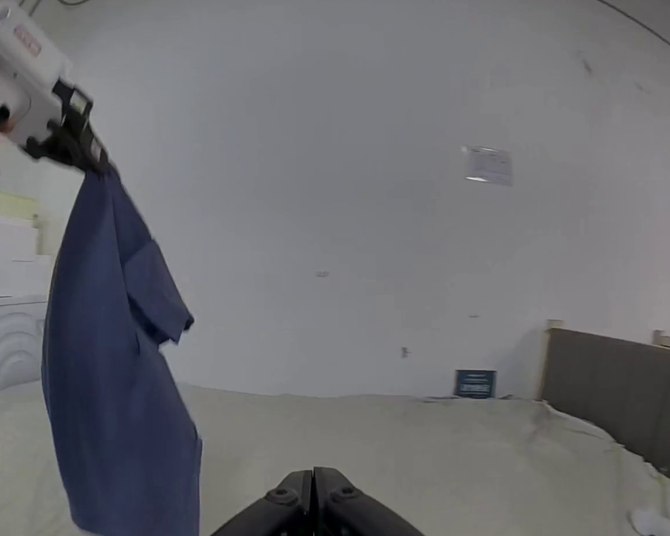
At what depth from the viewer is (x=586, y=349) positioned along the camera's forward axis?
2.775ft

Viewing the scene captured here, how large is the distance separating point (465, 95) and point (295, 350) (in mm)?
1319

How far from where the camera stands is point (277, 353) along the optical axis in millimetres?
1223

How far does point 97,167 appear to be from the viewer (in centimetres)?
28.7

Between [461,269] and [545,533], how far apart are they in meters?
0.993

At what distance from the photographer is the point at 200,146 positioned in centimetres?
131.9

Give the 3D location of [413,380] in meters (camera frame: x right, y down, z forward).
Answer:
(0.309, 0.426, 1.200)

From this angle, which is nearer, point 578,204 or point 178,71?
point 578,204

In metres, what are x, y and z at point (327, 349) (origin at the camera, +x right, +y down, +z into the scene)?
(-0.029, 0.308, 1.220)

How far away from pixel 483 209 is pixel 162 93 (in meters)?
1.560

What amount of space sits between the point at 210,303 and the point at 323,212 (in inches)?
22.54

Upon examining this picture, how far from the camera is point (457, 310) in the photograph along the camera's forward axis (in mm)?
1222

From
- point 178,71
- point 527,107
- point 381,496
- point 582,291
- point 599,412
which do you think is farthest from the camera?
point 178,71

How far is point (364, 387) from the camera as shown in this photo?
3.935ft

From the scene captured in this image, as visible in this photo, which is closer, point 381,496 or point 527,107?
point 381,496

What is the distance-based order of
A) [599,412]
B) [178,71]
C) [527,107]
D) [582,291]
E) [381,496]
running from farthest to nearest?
[178,71]
[527,107]
[582,291]
[599,412]
[381,496]

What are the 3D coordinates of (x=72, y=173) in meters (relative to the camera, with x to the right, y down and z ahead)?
(-1.358, -0.573, 1.354)

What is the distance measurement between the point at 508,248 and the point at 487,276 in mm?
151

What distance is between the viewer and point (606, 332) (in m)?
1.181

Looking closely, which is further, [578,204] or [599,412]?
[578,204]

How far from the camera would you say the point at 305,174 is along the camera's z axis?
128.8cm

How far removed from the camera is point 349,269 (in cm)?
124.9

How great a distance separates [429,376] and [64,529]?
4.012 ft
